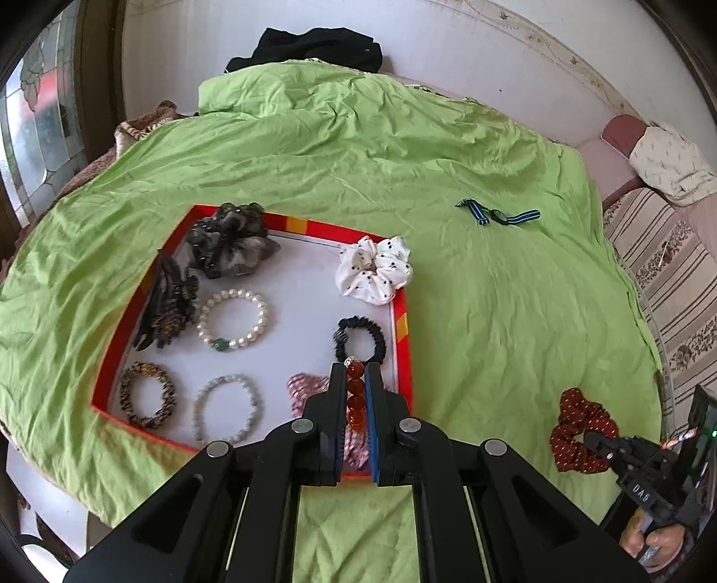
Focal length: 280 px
Moving the striped-strap watch toward the white scrunchie: is that a move to the left or to the right in this view?
left

In the robot's view, is the white scrunchie wider than 0.16 metres? Write 1 for yes and 0 for no.
0

Thinking about the red-rimmed tray seen at (402, 323), would the striped-strap watch need to go farther away from the camera or closer to the camera to end up in the same spot?
closer

Hey, the place where the red-rimmed tray seen at (402, 323) is: how would the white scrunchie seen at (374, 269) have to move to get there, in the camera's left/right, up/down and forward/back? I need it in meters. Count left and up and forward as positive.
(-0.025, -0.054, -0.025)

The red-rimmed tray seen at (402, 323) is the goal: which vertical direction on screen gets the striped-strap watch there?
down

